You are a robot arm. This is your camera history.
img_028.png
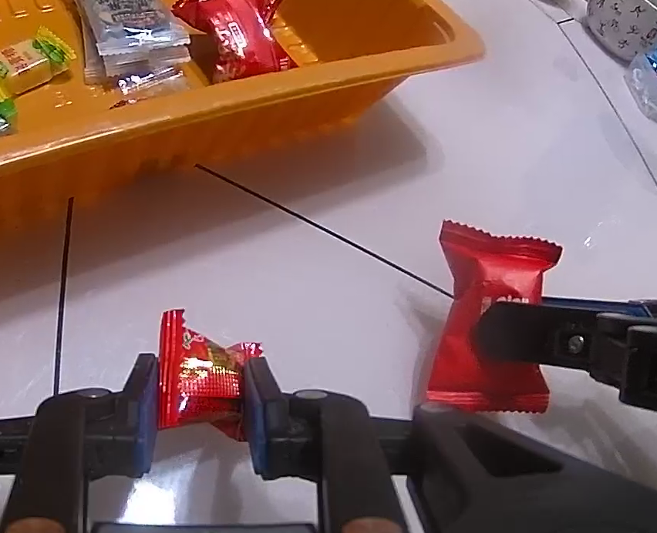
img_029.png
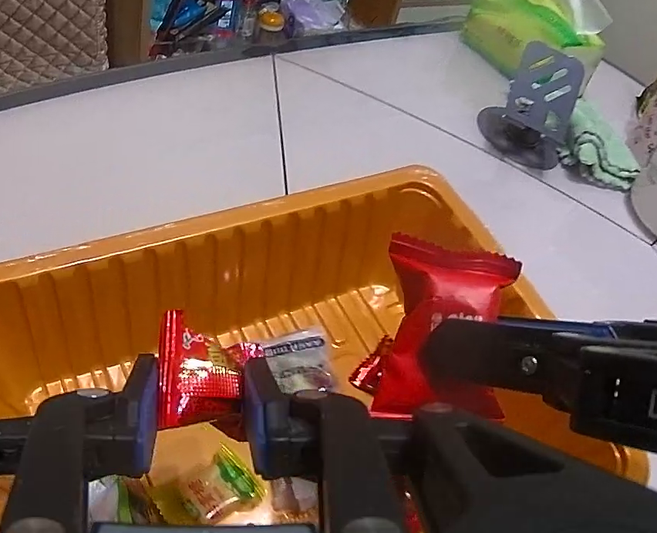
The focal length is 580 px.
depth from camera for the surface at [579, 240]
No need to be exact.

447 millimeters

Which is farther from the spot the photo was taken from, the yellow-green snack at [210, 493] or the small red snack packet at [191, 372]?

the yellow-green snack

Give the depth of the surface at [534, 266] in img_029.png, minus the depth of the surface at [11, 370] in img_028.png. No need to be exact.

243 millimeters

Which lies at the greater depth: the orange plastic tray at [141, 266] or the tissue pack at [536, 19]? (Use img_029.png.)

the tissue pack

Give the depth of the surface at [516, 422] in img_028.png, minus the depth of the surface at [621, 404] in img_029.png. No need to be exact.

116 millimeters

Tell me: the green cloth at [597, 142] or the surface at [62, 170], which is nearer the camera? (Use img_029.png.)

the surface at [62, 170]

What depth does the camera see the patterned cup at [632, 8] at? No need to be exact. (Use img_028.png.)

424 millimeters

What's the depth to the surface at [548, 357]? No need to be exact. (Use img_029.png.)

149 millimeters

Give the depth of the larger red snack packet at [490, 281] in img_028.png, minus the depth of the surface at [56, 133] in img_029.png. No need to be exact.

-167 millimeters

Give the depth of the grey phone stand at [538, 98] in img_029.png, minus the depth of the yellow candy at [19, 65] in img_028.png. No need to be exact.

250 millimeters

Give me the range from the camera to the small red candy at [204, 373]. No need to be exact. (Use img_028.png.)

146 millimeters

